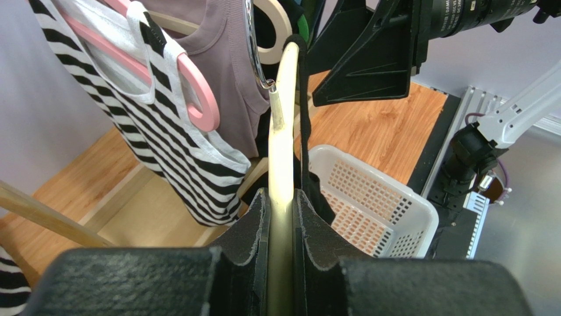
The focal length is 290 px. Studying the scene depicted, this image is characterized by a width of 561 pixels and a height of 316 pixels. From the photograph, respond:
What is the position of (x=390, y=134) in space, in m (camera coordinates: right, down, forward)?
(0.270, -0.068, 0.724)

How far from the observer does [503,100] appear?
2.573 feet

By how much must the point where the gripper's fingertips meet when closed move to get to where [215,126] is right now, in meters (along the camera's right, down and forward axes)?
(-0.059, -0.049, 0.098)

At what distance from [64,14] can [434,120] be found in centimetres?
78.2

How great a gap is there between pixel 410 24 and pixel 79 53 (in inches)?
16.57

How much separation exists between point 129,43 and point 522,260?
0.743 m

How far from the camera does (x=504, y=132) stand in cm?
50.7

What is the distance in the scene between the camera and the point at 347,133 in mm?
725

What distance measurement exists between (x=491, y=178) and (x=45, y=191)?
1019mm

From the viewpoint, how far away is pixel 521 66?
71.4cm

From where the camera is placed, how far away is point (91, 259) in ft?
0.107

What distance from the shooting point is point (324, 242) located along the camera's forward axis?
7.9 cm

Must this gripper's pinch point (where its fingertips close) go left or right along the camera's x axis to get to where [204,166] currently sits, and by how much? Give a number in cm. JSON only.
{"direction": "left", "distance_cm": 9.4}

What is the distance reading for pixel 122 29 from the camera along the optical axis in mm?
271

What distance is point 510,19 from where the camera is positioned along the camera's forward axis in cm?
26.0

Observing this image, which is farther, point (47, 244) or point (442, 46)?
point (442, 46)

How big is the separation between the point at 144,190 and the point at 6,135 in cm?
27.0

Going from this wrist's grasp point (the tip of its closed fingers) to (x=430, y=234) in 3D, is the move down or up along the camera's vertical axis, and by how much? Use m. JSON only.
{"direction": "down", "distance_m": 0.105}

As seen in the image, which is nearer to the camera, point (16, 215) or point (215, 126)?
point (215, 126)

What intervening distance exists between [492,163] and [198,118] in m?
0.567

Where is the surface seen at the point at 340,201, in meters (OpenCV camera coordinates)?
(0.123, 0.088, 0.621)

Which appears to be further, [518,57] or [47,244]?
[518,57]

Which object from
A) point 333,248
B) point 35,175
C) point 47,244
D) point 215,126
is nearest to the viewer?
point 333,248

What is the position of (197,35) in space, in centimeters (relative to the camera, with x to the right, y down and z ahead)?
(-10.4, -14.8, 33.6)

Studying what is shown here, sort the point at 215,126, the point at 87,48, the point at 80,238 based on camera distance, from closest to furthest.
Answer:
the point at 215,126
the point at 87,48
the point at 80,238

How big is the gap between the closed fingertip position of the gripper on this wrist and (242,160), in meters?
0.203

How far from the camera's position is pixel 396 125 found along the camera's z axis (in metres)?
0.738
